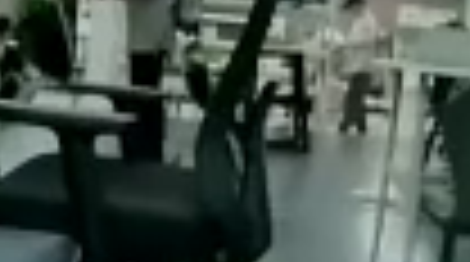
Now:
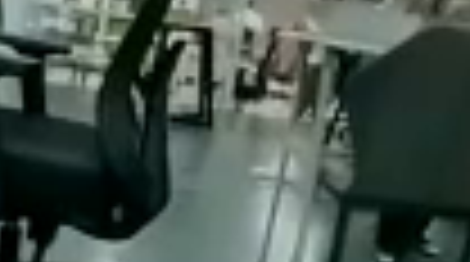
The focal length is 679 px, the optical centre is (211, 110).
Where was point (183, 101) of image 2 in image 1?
[278, 124]
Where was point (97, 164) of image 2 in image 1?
[197, 212]
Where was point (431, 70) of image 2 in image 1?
out of view
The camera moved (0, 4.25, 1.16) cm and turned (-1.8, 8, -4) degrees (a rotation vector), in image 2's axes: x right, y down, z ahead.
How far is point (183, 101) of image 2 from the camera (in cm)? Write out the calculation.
Match in image 1: (278, 124)
Lens distortion: small
With the camera's turn undone = (278, 124) rotated by (1.8, -8, 4) degrees = (183, 104)
Disparity in y = 104 - 101 = 3 px, too small to triangulate
Depth by eye ≈ 485.5 cm
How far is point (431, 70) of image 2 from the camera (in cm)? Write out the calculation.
Match in image 1: out of view, so can't triangulate
Depth by eye ≈ 130.7 cm
